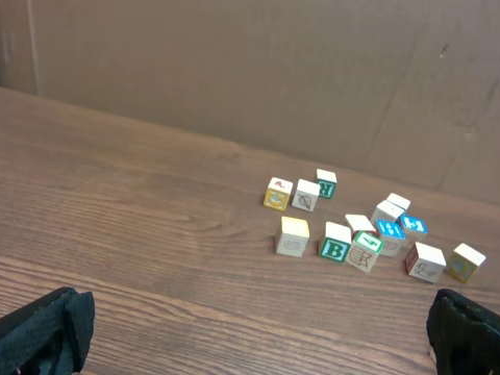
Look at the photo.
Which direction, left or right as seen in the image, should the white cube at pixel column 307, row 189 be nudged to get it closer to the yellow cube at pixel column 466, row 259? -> Right
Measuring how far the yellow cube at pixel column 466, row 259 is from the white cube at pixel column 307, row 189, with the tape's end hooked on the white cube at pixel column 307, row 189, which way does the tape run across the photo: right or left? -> Right
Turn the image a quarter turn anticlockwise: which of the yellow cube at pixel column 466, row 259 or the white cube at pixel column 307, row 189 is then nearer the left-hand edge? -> The white cube
